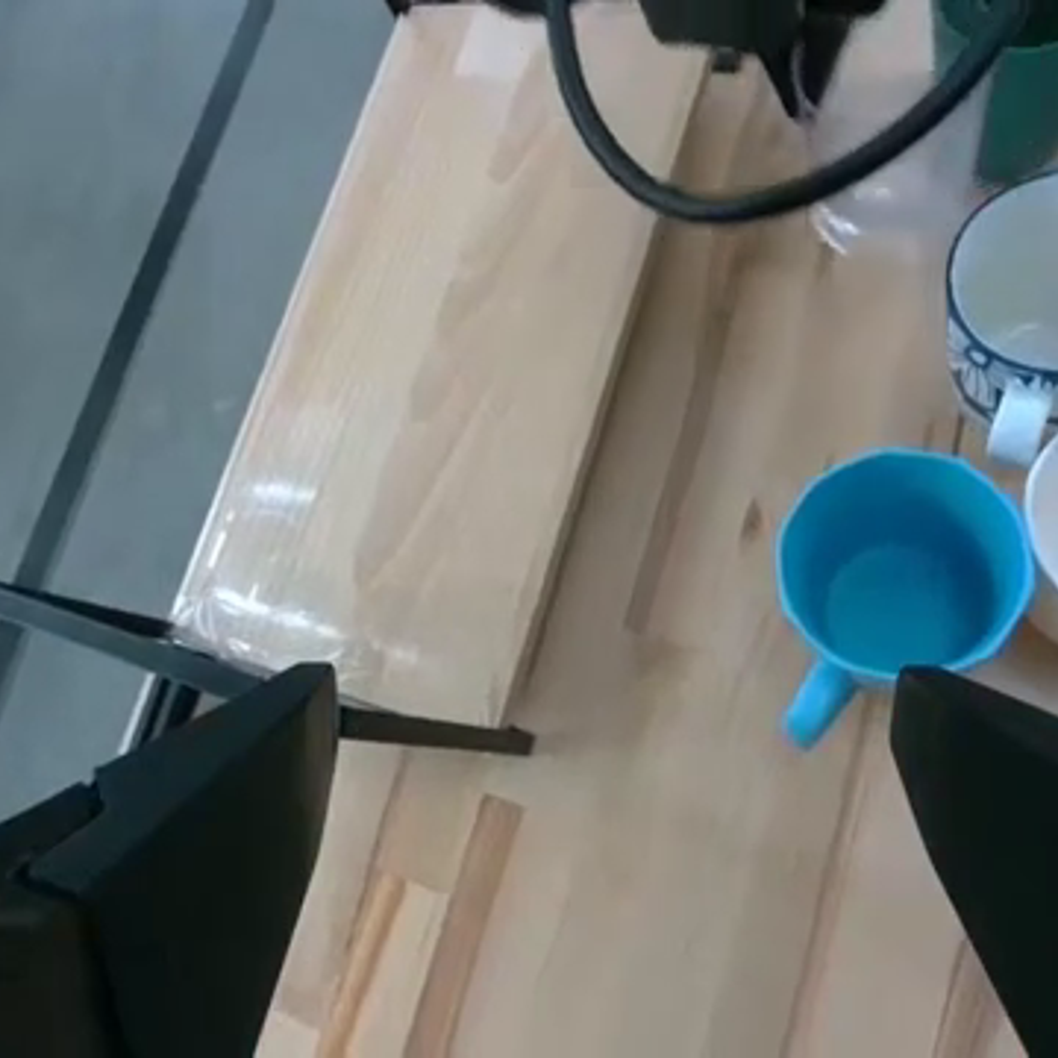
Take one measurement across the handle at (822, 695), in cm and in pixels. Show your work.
Actual size ≈ 3.1 cm
Edges: (792, 738), (840, 671)
Apparent size = √((840 - 792)² + (738 - 671)²) = 82 px
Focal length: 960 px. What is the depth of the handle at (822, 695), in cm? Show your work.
Depth = focal length × actual size / apparent size = 960 × 3.1 / 82 = 36.3 cm
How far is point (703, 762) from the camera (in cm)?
44.1
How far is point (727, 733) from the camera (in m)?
0.441
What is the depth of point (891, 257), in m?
0.476
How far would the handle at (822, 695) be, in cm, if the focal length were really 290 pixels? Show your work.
Depth = focal length × actual size / apparent size = 290 × 3.1 / 82 = 11.0 cm
